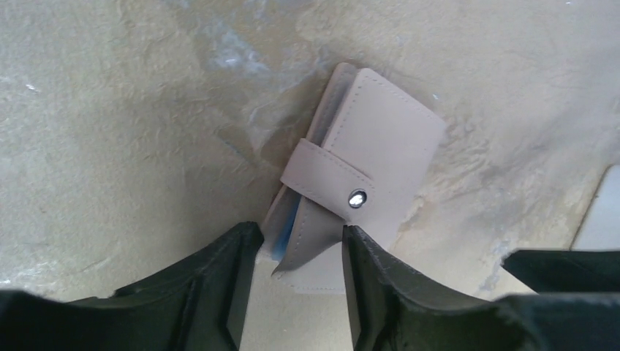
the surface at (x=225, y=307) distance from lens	9.8 centimeters
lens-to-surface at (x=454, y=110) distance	19.9 centimeters
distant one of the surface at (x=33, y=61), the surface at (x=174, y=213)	the surface at (x=174, y=213)
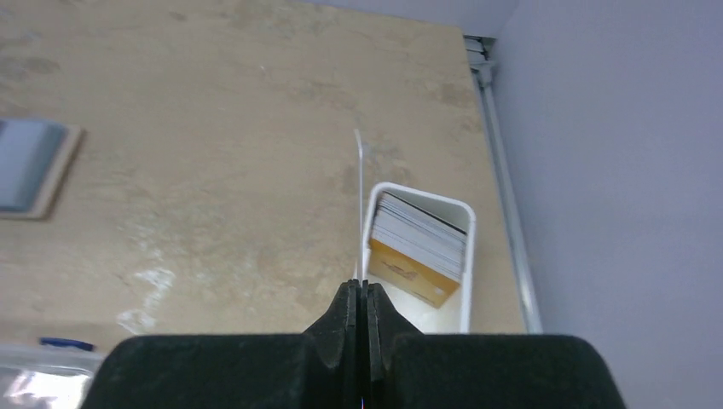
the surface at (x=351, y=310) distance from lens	11.1 centimeters
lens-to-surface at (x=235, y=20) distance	49.1 centimeters
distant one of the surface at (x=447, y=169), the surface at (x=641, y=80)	the surface at (x=447, y=169)
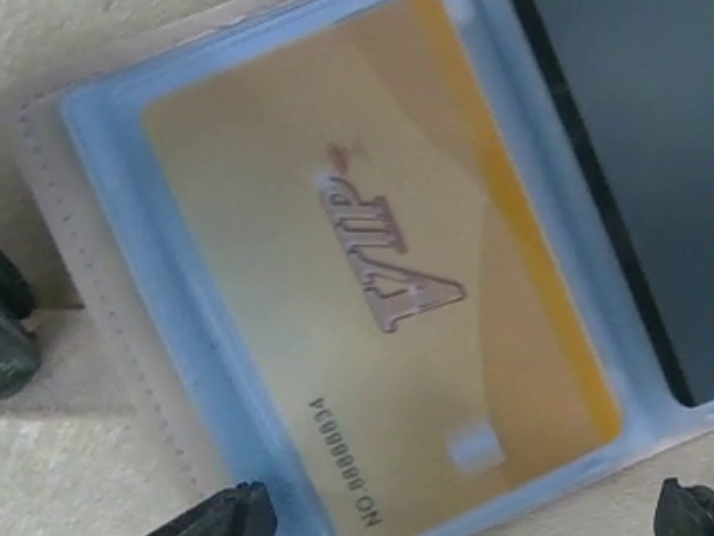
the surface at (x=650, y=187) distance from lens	15.0 centimeters
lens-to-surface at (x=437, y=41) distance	14.9 centimeters
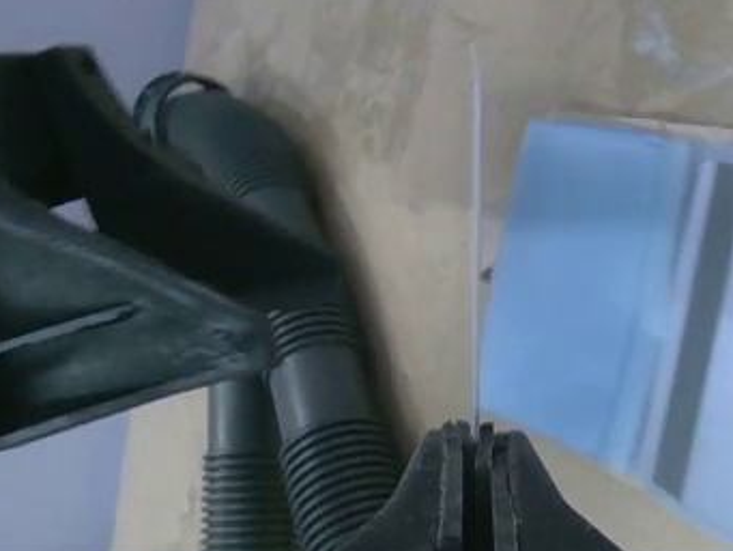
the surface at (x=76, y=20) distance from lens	73.7 centimeters
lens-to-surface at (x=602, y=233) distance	27.2 centimeters
